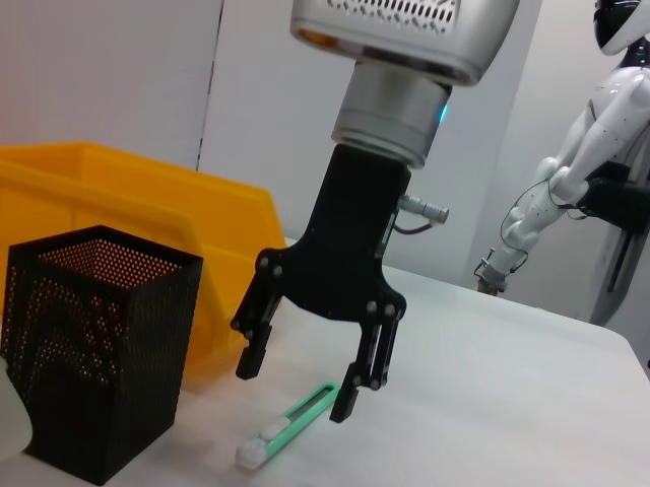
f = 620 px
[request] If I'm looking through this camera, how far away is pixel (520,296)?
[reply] 95.0 in
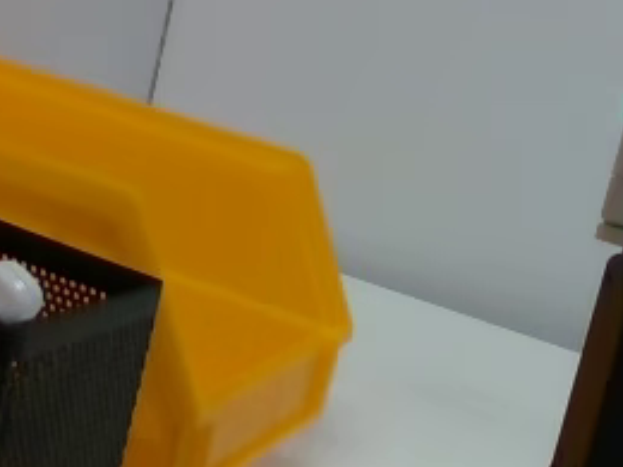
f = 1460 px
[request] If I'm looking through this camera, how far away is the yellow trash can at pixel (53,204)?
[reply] 17.5 in
